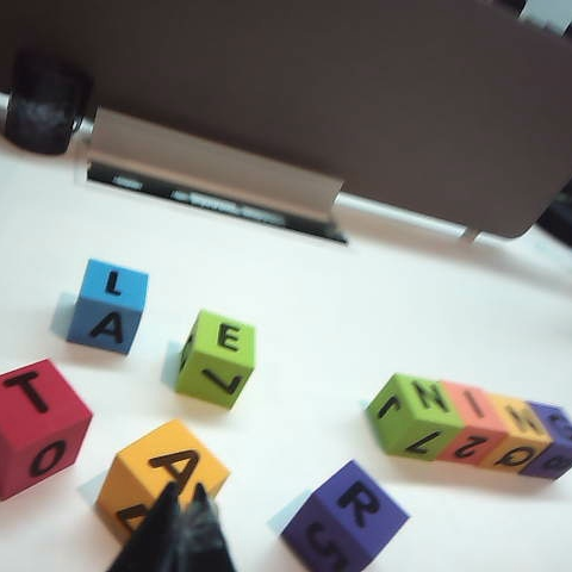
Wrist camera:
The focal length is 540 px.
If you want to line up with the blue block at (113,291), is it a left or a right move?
left
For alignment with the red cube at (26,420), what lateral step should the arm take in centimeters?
11.0 left
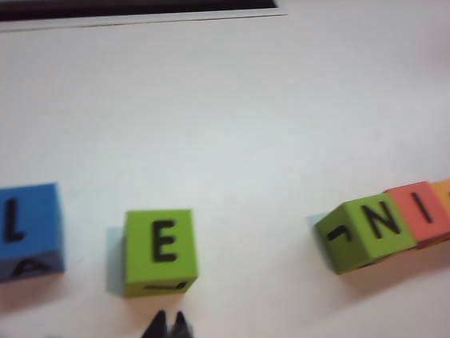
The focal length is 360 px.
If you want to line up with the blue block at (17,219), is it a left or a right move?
left
